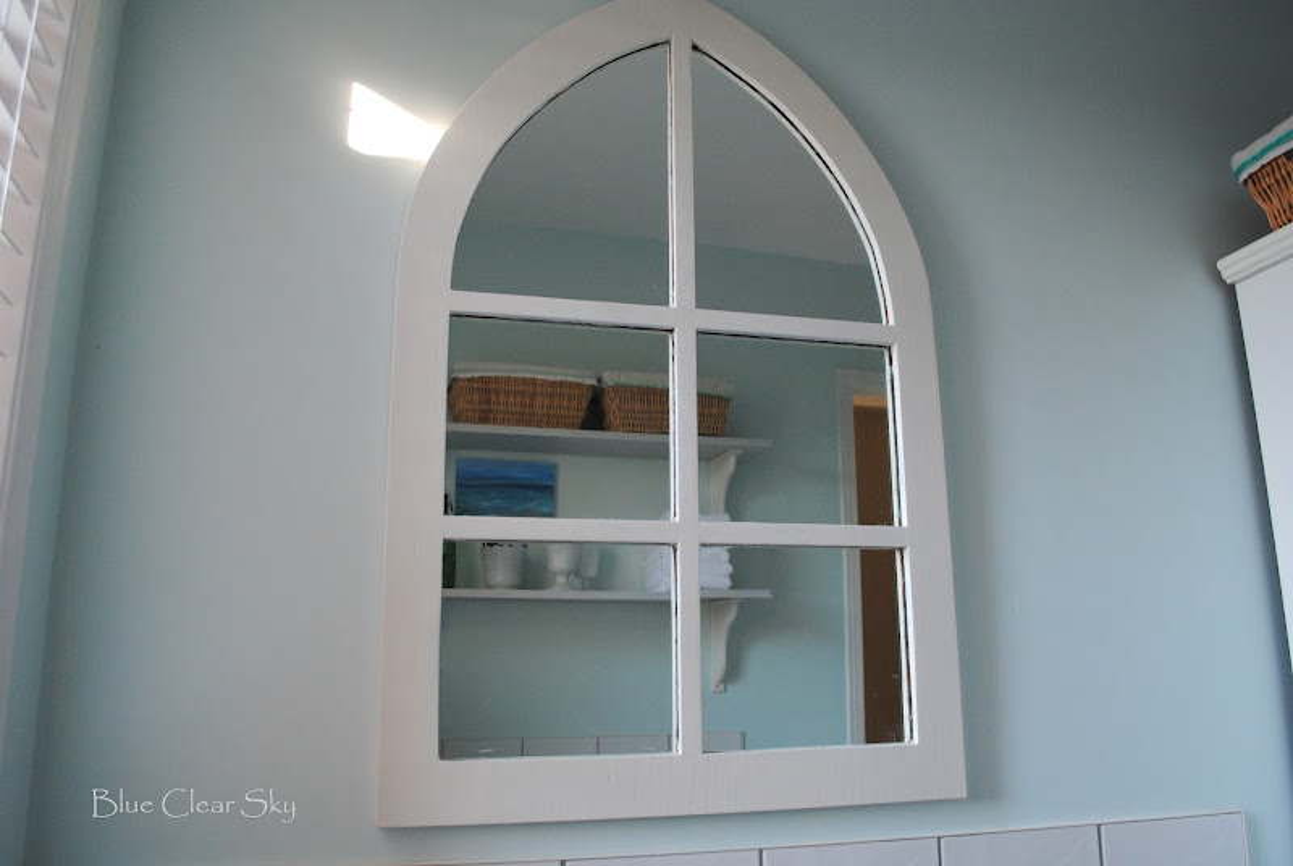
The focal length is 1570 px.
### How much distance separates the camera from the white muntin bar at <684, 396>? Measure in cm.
158.9 cm.

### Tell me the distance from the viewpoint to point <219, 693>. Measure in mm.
1434 mm.

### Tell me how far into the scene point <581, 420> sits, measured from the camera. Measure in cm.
156.5 cm.

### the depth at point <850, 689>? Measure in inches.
61.8 in.

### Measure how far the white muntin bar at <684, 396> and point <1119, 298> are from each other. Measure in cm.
54.8 cm.

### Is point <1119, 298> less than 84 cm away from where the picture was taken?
No.

